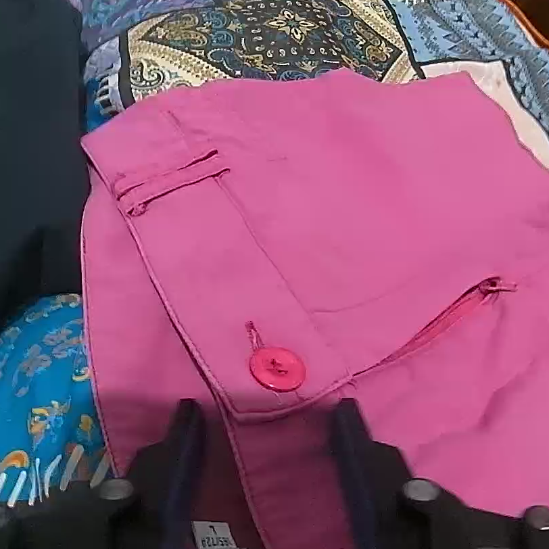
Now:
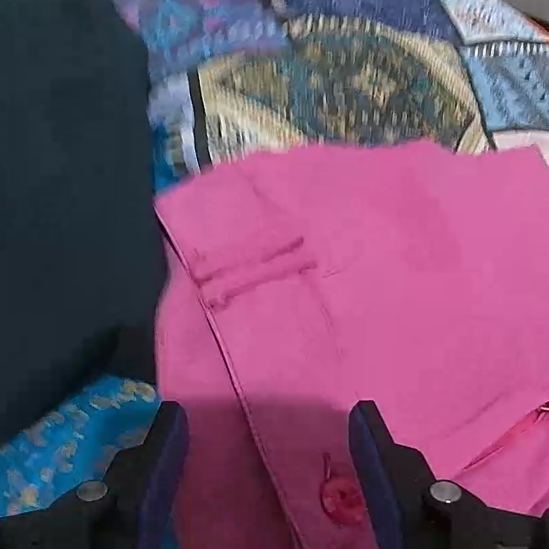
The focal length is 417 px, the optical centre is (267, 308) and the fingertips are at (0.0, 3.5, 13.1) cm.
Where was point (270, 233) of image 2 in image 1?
[186, 149]
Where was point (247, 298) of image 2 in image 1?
[163, 203]
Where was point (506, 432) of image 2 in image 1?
[449, 308]
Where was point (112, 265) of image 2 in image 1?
[41, 188]
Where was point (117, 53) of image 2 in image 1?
[55, 23]
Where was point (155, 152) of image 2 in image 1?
[87, 103]
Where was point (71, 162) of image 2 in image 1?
[10, 119]
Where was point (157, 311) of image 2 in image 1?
[81, 225]
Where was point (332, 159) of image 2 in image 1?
[247, 87]
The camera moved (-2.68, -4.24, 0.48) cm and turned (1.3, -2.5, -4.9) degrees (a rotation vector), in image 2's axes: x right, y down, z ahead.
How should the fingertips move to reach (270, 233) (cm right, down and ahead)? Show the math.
In image 1: (186, 149)
Lens distortion: too large to triangulate
Depth by eye: about 17.5 cm
Right of the camera = (x - centre x) * depth / focal length = (270 - 267) * 17.5 / 417 = 0.1 cm
Down from the camera = (y - centre y) * depth / focal length = (233 - 308) * 17.5 / 417 = -3.1 cm
From the fingertips = (right, down, depth) - fingertips = (0.1, -3.1, 17.5) - (0.0, 3.5, 13.1) = (0.1, -6.6, 4.4) cm
If I closed now, would that point be between the fingertips? no
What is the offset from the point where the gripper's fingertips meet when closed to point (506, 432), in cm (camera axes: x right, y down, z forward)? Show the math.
In image 1: (449, 308)
Lens distortion: too large to triangulate
Depth by eye: about 14.2 cm
Right of the camera: about 9.6 cm
Down from the camera: about 5.0 cm
From the fingertips = (right, down, depth) - fingertips = (9.6, 5.0, 14.2) - (0.0, 3.5, 13.1) = (9.6, 1.5, 1.1) cm
If I closed now, would that point be between the fingertips? no
